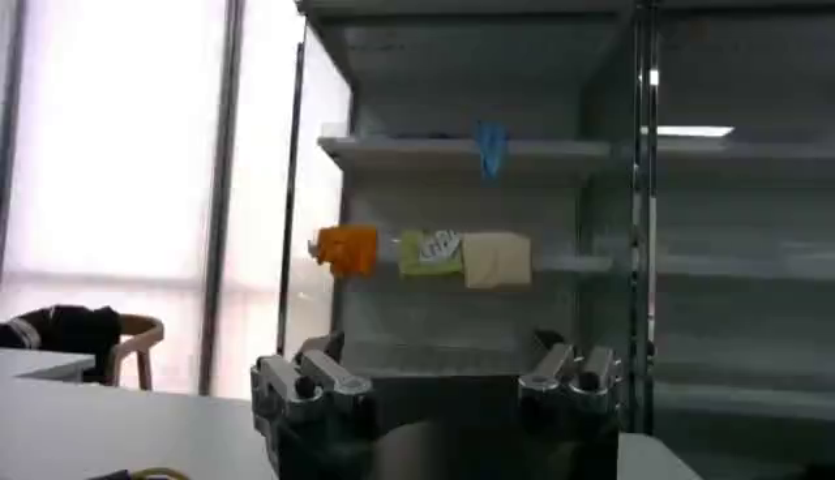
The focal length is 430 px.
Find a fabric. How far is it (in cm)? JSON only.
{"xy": [346, 244], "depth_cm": 129.0}
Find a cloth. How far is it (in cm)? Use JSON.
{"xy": [497, 251], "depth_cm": 125.3}
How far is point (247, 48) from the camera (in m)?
2.05
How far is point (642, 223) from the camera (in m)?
1.09
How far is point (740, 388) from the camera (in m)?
1.18
